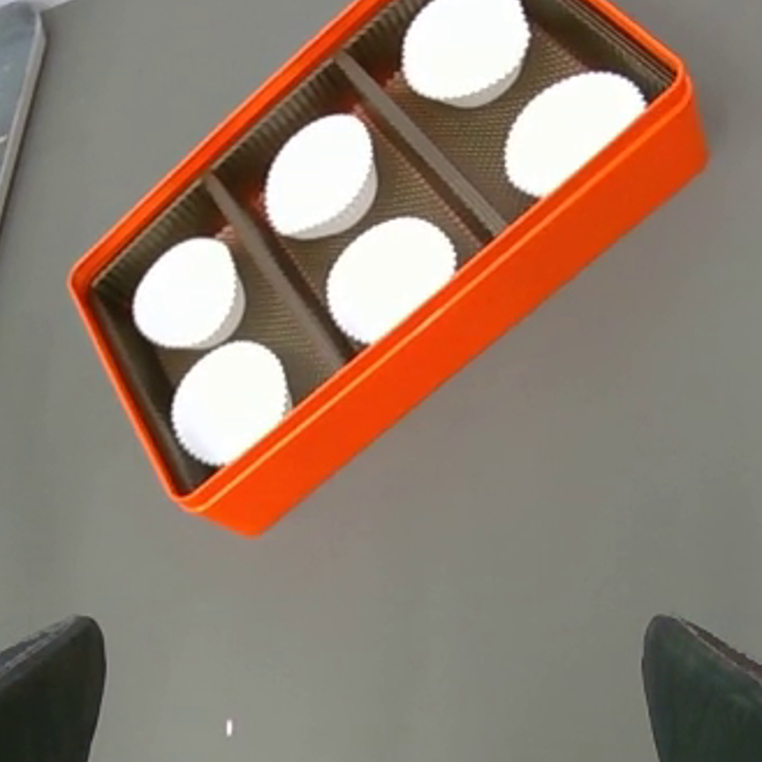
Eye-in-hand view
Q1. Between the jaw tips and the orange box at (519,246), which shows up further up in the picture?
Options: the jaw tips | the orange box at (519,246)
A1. the orange box at (519,246)

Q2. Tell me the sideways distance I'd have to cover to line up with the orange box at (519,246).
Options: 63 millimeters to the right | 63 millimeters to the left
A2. 63 millimeters to the right

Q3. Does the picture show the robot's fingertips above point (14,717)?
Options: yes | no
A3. yes

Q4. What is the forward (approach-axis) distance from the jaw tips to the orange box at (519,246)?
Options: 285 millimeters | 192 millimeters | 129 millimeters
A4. 285 millimeters

